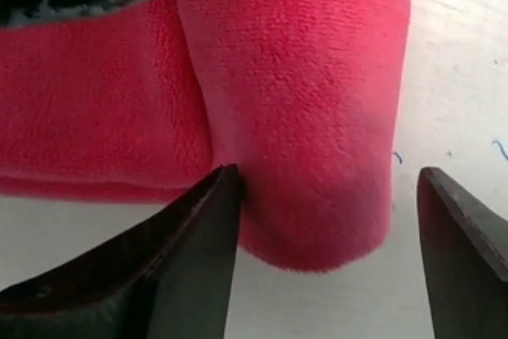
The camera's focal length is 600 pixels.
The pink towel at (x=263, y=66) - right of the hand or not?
no
